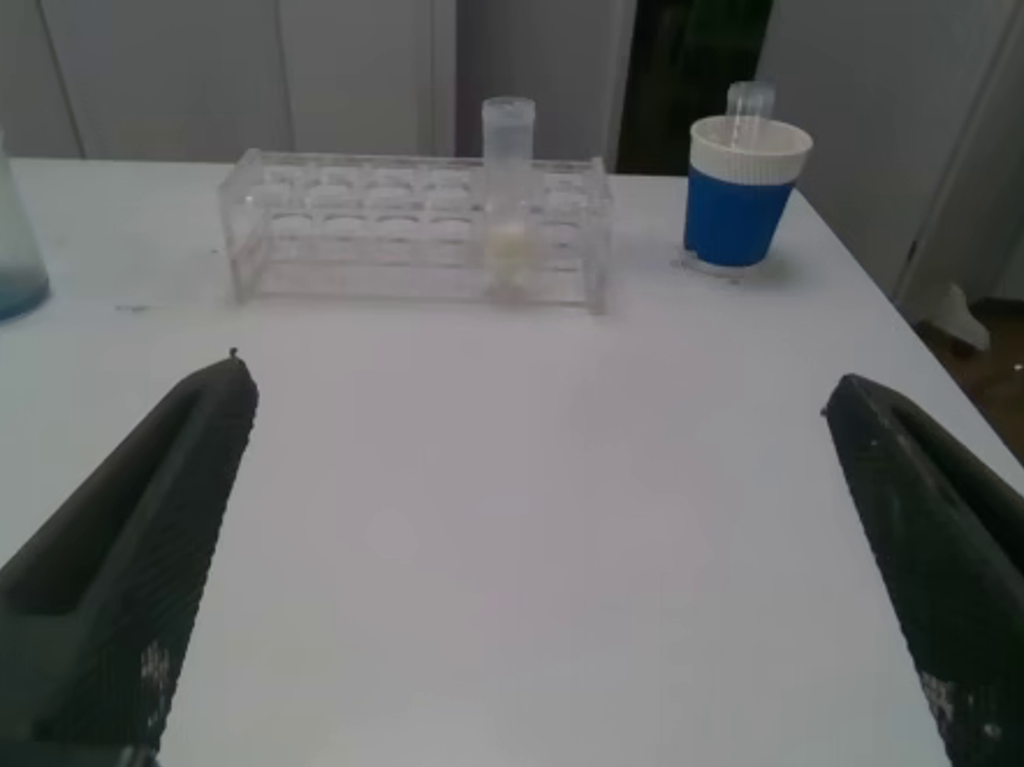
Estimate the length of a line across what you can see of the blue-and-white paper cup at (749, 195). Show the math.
Physical size ≈ 6.3 cm
Opposite edges: (689, 191), (786, 198)
Apparent size = √((786 - 689)² + (198 - 191)²) = 97 px
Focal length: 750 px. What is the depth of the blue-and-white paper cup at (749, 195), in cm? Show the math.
Distance from the camera = focal length · physical size / apparent size = 750 · 6.3 / 97 = 48.7 cm
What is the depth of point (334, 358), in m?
0.44
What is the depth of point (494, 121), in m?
0.44
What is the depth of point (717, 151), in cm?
47.9
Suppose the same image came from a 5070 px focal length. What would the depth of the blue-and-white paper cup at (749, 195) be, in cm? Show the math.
Distance from the camera = focal length · physical size / apparent size = 5070 · 6.3 / 97 = 329.3 cm
